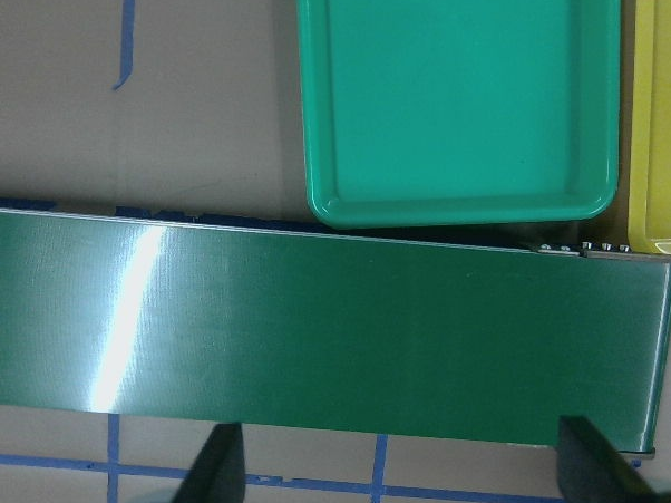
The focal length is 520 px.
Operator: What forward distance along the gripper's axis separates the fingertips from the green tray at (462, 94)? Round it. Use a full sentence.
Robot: Along the tool axis, the green tray at (462, 94) sits beyond the tool tip by 11 inches.
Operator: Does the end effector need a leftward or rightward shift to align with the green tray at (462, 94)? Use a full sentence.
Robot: Compared with the jaws, the green tray at (462, 94) is off to the right.
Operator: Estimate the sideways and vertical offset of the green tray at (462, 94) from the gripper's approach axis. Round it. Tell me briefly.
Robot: Move 3 inches right and 6 inches up.
